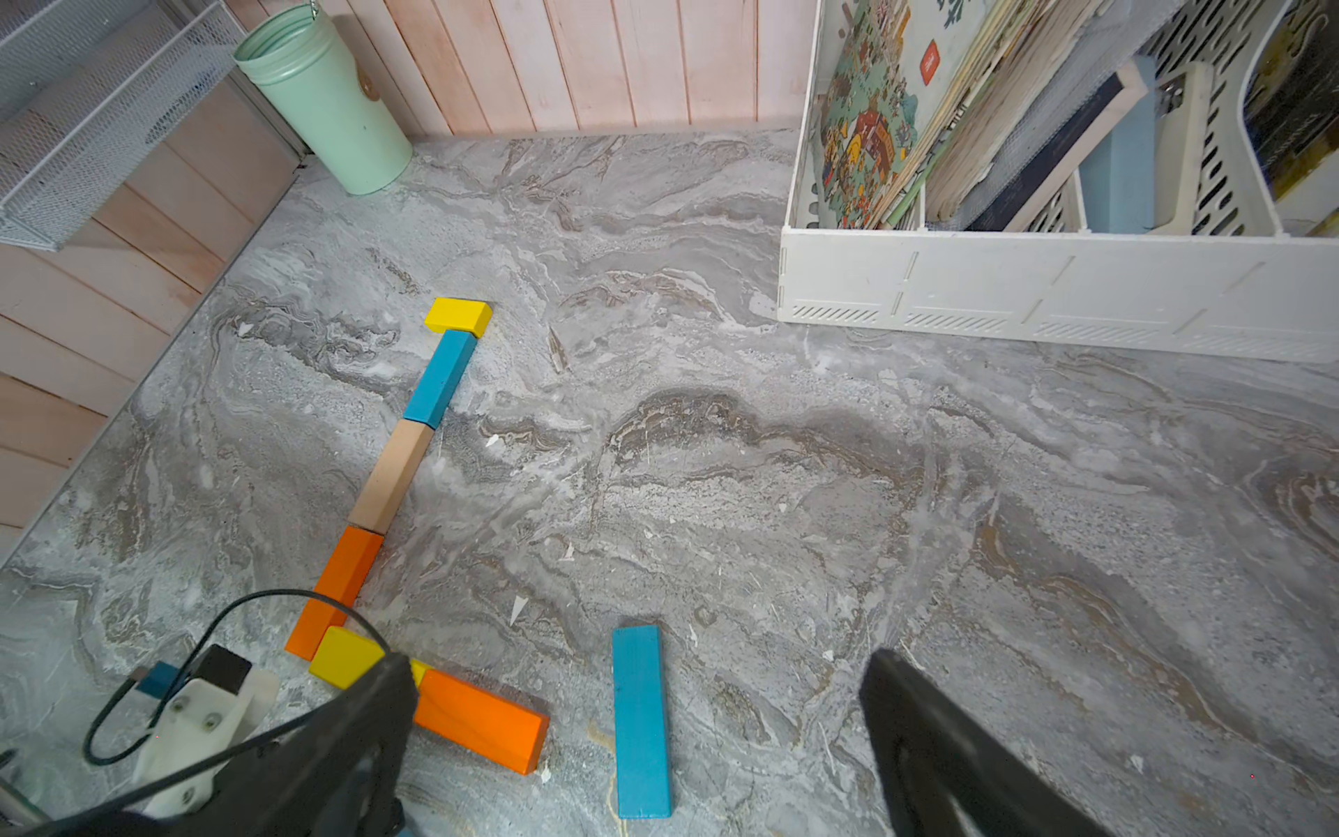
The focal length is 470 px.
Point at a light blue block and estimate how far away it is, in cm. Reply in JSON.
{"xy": [639, 687], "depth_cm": 28.2}
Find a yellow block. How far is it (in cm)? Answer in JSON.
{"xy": [457, 315], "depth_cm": 46.1}
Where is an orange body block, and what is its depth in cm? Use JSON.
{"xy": [490, 725], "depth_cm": 29.3}
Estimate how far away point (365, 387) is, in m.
0.468
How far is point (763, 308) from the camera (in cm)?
40.2
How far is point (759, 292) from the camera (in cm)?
40.9
